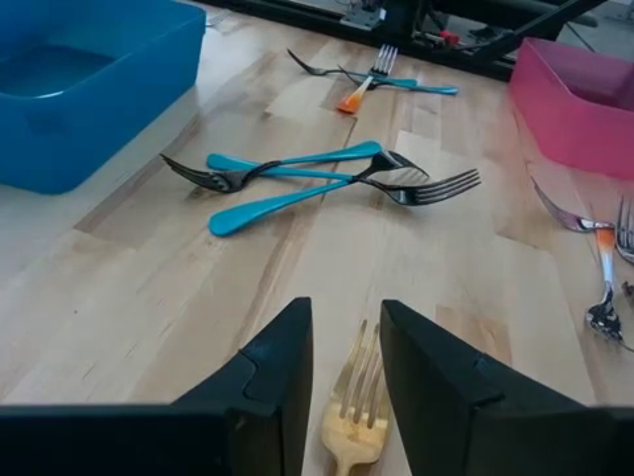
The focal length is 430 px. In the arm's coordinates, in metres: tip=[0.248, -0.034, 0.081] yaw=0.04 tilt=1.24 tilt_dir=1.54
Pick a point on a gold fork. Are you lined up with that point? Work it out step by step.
Gold fork: at (354, 396)
Where the gripper would land if lowered straight down: (286, 474)
Offset right in the picture ≈ 0.030 m
Offset up in the picture ≈ 0.037 m
Picture right, in the arm's axes = (cos(yaw), sin(yaw)) = (cos(0.04), sin(0.04)) = (0.999, 0.040)
Picture up, in the arm's axes = (-sin(yaw), cos(yaw)) = (-0.040, 0.999)
Move = offset right × picture right + offset up × picture up = 0.030 × (0.999, 0.040) + 0.037 × (-0.040, 0.999) = (0.028, 0.038) m
Target = tip + move = (0.248, -0.034) + (0.028, 0.038) = (0.276, 0.004) m
Distance to move = √(0.028² + 0.038²) = 0.047 m
Lined up (within 0.02 m)? 0.047 ≥ 0.02, so no
